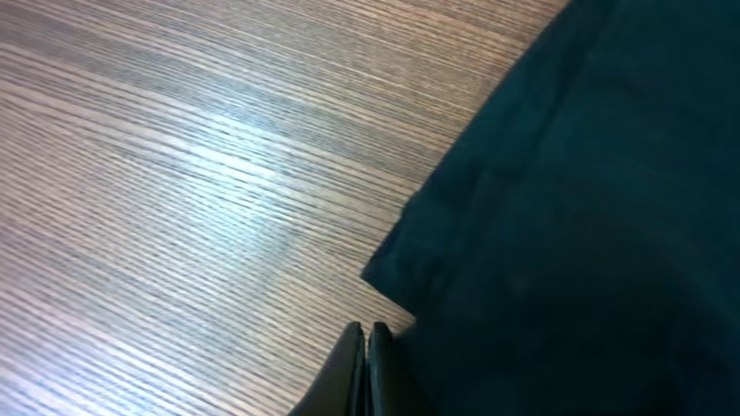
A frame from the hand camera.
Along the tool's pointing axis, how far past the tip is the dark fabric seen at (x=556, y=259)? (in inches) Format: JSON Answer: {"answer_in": 1.7}
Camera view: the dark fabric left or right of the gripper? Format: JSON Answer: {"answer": "right"}
